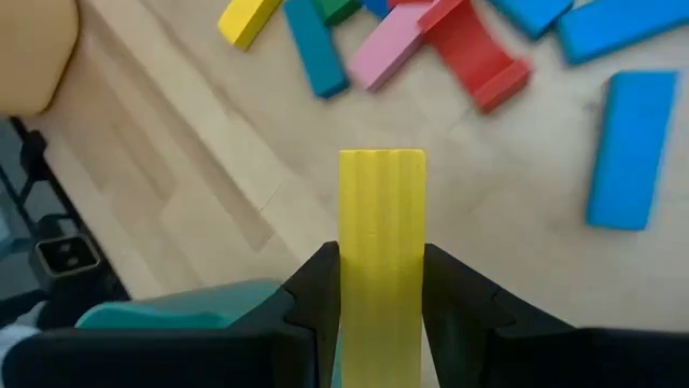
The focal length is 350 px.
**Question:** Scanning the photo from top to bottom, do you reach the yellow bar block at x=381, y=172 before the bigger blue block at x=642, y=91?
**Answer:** No

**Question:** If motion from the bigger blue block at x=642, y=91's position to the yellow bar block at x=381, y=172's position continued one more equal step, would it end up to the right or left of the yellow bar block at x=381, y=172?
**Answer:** Left

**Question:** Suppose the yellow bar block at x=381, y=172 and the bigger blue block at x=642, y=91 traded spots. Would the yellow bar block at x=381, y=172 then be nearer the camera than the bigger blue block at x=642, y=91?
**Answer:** No

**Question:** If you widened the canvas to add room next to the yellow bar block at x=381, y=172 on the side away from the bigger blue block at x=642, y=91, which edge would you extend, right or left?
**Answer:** Left

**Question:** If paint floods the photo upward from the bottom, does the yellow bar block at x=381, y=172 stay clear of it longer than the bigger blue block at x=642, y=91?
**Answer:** No

